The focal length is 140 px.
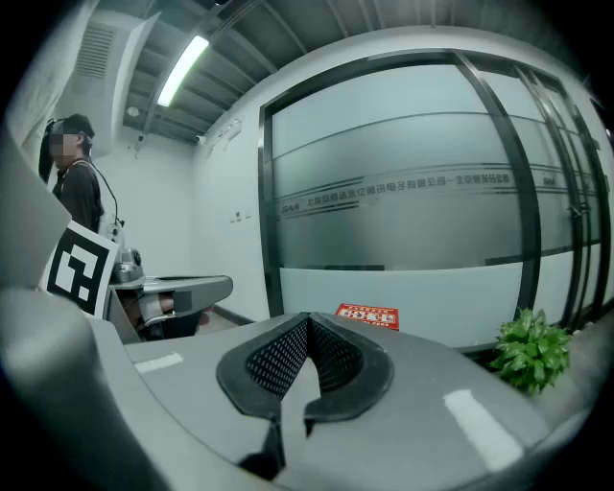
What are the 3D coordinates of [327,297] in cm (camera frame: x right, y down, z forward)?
(14.5, 43.5, 108.4)

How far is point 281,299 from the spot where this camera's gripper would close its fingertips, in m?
1.313

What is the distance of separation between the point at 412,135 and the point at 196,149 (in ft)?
12.204

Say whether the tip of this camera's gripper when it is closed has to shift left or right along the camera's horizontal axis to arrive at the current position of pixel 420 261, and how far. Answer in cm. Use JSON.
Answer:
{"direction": "right", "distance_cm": 70.4}

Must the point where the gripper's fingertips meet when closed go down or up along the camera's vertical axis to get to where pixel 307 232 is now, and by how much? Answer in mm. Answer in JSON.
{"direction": "up", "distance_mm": 130}

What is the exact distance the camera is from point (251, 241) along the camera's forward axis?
54.52 inches

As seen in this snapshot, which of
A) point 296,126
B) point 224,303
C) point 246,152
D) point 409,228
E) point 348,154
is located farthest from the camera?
point 224,303

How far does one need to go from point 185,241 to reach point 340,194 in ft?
9.952

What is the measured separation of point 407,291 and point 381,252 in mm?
308

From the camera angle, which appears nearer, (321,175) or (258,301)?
(321,175)

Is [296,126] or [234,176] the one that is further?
[234,176]

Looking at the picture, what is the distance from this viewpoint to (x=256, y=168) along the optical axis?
4.369 ft

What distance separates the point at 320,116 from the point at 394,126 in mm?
641

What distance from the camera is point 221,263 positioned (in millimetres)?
1719

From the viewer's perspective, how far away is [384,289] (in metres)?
0.884

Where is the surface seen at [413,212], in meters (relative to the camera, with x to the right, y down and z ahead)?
(0.656, -0.186, 0.783)

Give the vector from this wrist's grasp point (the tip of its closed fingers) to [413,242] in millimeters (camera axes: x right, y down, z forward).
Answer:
(656, -53, 687)

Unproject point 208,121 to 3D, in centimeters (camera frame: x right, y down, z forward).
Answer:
(-190.4, -229.7, 193.4)

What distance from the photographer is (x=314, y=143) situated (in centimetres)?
109.3

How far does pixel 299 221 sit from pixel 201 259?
193.5 cm

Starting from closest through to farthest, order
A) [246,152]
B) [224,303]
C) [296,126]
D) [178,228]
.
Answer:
[296,126] → [246,152] → [224,303] → [178,228]

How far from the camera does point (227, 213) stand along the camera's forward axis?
1595 mm

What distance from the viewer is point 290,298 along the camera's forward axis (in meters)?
1.261

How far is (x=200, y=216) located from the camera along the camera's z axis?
2019mm

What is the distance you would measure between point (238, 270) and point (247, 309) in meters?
0.453

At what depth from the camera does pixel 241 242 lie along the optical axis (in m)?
1.471

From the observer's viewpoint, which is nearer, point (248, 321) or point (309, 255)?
point (309, 255)
